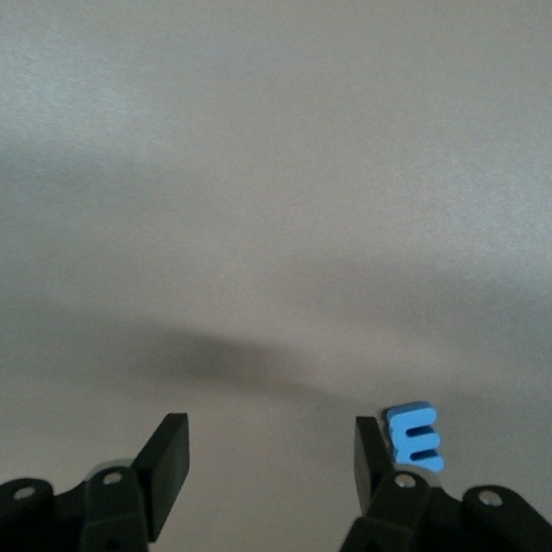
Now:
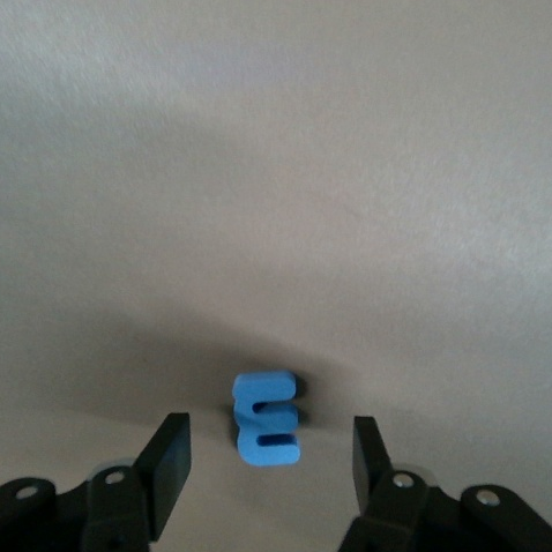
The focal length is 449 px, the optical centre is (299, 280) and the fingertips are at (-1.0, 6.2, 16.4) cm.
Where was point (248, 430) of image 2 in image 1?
[404, 450]
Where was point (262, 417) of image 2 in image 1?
[413, 439]
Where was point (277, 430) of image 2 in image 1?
[425, 447]
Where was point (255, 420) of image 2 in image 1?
[408, 442]
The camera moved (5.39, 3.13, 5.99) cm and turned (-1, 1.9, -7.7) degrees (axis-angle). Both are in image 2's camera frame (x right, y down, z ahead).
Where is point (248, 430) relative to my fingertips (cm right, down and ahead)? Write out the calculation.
Same point in image 1: (404, 450)
Lens distortion: small
Without the rotation = (404, 450) rotated by (1, -1.9, 7.7) degrees = (365, 451)
Parallax in x = 365 - 248 = 117 px
Pixels from centre = 365 - 299 = 66 px
Depth = (focal length * move right - pixels from centre * move ahead) / parallax = (449 * 5.39 - 66 * 5.99) / 117 = (2420.11 - 395.34) / 117 = 2024.77 / 117 = 17.3 cm
Right of the camera = (x - centre x) * depth / focal length = (248 - 299) * 17.3 / 449 = -2.0 cm
Down from the camera = (y - centre y) * depth / focal length = (430 - 280) * 17.3 / 449 = 5.8 cm
From the fingertips = (right, down, depth) - fingertips = (-2.0, 5.8, 17.3) - (-1.0, 6.2, 16.4) = (-1.0, -0.4, 0.9) cm
Would the fingertips close on that exact spot? maybe
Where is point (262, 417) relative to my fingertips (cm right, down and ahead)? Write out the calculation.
Same point in image 1: (413, 439)
Lens distortion: small
Without the rotation = (413, 439) rotated by (1, -1.9, 7.7) degrees = (375, 442)
Parallax in x = 375 - 262 = 113 px
Pixels from centre = 375 - 299 = 76 px
Depth = (focal length * move right - pixels from centre * move ahead) / parallax = (449 * 5.39 - 76 * 5.99) / 113 = (2420.11 - 455.24) / 113 = 1964.87 / 113 = 17.4 cm
Right of the camera = (x - centre x) * depth / focal length = (262 - 299) * 17.4 / 449 = -1.4 cm
Down from the camera = (y - centre y) * depth / focal length = (417 - 280) * 17.4 / 449 = 5.3 cm
From the fingertips = (right, down, depth) - fingertips = (-1.4, 5.3, 17.4) - (-1.0, 6.2, 16.4) = (-0.4, -0.9, 1.0) cm
Would the fingertips close on that exact spot? maybe
